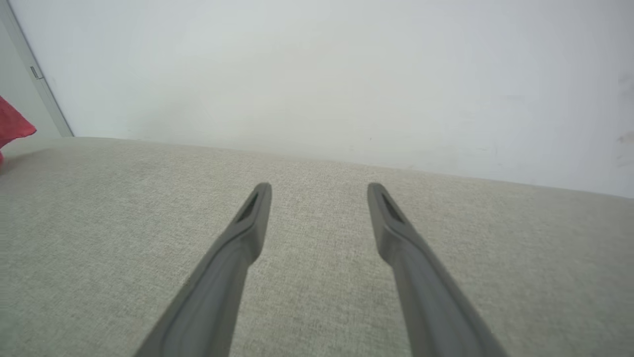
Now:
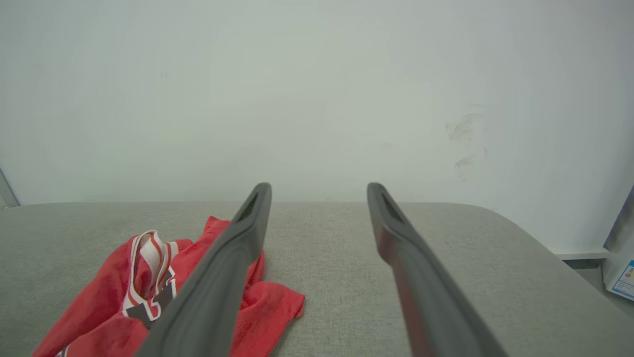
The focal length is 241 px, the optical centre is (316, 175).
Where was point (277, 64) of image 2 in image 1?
out of view
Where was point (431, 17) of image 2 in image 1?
out of view
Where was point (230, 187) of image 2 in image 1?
[286, 139]
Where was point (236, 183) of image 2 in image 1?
[293, 134]
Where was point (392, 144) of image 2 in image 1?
[526, 97]
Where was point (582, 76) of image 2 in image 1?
out of view
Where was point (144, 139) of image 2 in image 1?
[191, 71]
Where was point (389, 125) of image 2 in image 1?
[530, 67]
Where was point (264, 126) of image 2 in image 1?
[338, 59]
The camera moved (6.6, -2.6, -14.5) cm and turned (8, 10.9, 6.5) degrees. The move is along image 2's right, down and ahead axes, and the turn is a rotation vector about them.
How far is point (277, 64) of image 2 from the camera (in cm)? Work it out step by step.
Match in image 1: out of view, so can't triangulate
Depth ~ 56.3 cm
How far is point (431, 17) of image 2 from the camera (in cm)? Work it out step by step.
Match in image 1: out of view, so can't triangulate
Depth ~ 51.4 cm
